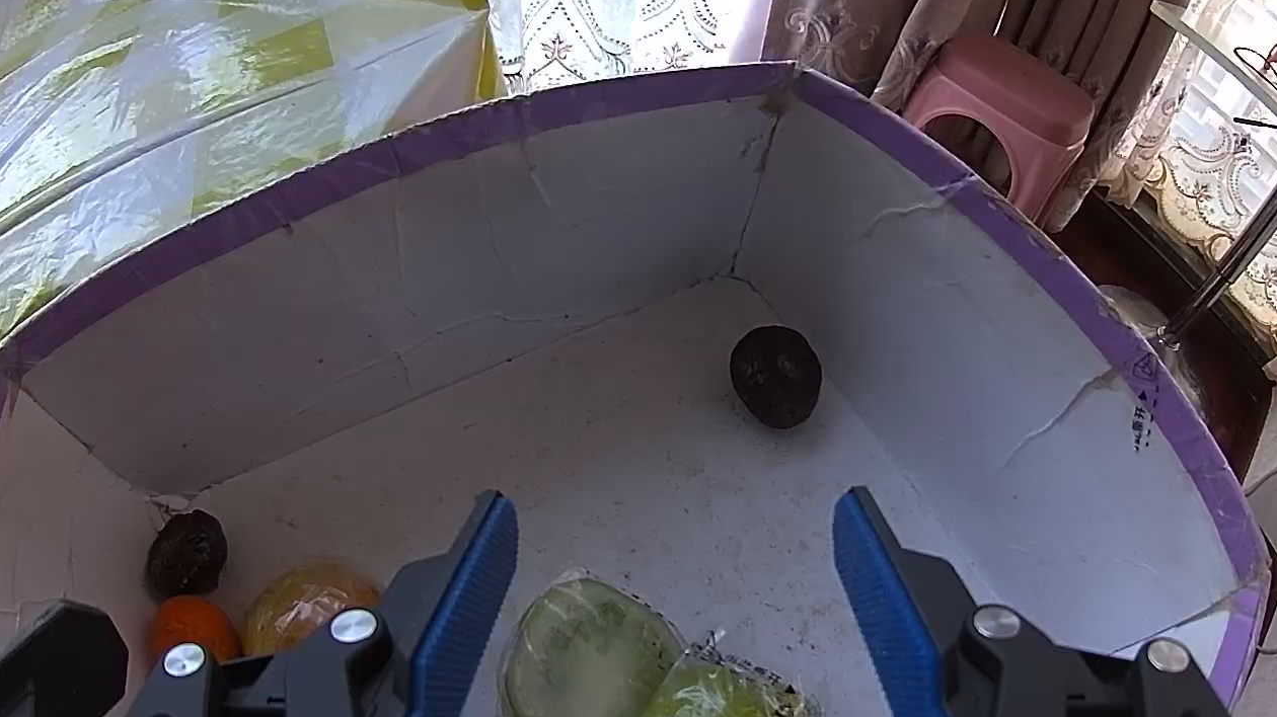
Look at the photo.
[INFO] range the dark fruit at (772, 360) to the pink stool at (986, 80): 823 millimetres.
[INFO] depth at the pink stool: 806 millimetres.
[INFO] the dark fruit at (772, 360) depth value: 239 millimetres.
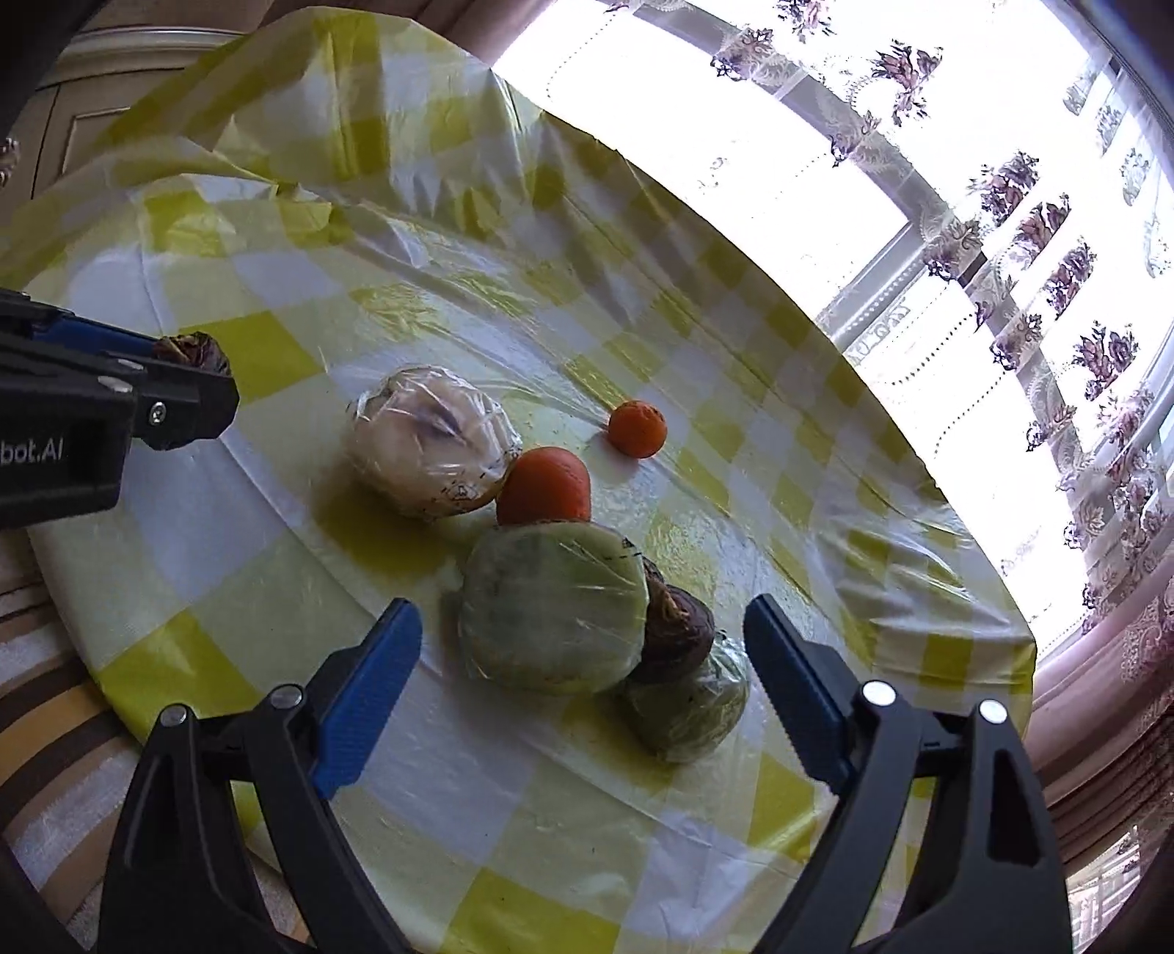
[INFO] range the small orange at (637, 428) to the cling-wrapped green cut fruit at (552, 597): 169 millimetres.
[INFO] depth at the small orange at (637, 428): 284 millimetres.
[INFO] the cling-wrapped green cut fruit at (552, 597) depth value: 136 millimetres.
